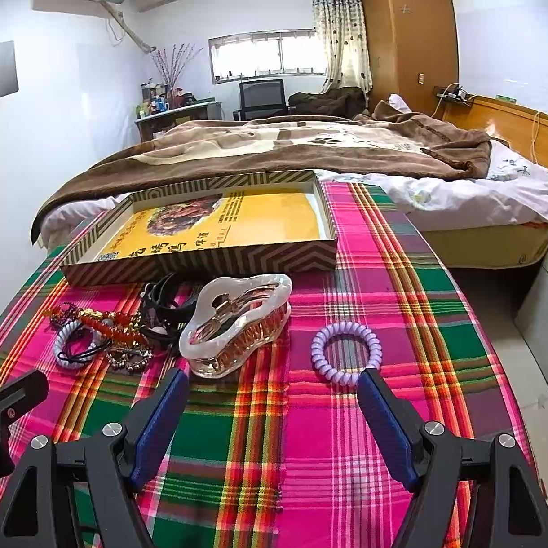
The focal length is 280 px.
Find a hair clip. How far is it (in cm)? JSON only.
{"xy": [216, 345], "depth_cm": 16.5}
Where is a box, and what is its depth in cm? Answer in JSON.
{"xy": [311, 254], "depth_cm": 24.8}
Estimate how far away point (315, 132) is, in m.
1.149
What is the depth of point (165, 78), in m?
1.958
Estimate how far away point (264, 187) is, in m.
0.422
